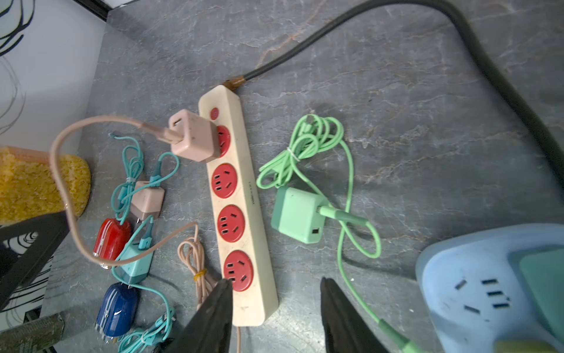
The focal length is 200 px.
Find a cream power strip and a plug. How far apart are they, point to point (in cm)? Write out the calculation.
Cream power strip: pixel (241, 236), depth ≈ 20.5 cm
Plug: pixel (198, 146), depth ≈ 19.7 cm
Difference in the image plane ≈ 9.5 cm
Depth difference = 20.5 − 19.7 = 0.8 cm
Straight-line distance = √(difference in the image plane² + depth difference²) = √(9.5² + 0.8²) = 9.5 cm
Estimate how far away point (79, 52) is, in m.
0.488
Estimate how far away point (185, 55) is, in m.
0.326
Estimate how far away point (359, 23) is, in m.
0.204
